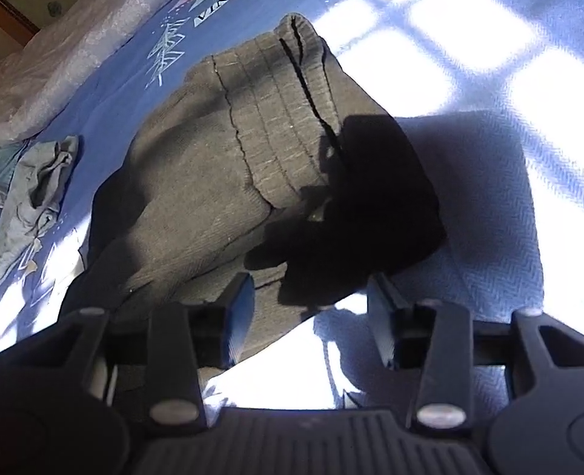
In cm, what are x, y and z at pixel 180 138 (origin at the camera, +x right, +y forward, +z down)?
(-7.2, 27.8, -6.2)

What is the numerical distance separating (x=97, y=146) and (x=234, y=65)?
432 mm

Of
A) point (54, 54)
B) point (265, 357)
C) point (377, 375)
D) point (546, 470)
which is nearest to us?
point (546, 470)

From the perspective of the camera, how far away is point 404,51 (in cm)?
27.5

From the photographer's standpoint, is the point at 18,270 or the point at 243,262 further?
the point at 18,270

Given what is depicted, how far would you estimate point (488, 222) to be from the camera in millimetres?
182

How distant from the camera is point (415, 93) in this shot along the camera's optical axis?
0.819 ft

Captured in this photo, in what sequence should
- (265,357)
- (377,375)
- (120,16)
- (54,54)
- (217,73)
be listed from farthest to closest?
(54,54)
(120,16)
(217,73)
(265,357)
(377,375)

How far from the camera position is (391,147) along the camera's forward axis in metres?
0.21

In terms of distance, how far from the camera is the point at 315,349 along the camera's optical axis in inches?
8.11

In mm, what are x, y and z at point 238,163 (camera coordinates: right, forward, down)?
(-28, 233, -38)

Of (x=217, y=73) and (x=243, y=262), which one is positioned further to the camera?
(x=217, y=73)

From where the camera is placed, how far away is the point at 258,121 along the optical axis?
0.25 m

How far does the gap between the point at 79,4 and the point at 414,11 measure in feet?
4.91

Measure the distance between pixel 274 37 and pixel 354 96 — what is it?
2.83 inches

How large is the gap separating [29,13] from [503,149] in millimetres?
2602

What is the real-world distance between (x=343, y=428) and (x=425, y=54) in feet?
0.85

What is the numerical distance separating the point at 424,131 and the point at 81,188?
508mm

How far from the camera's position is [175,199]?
0.25m

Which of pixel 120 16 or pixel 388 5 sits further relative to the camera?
pixel 120 16

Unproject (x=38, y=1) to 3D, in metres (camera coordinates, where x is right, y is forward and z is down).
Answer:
(-1.387, 1.913, -1.210)

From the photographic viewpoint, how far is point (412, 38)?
0.28 meters

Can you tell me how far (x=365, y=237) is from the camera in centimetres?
19.4
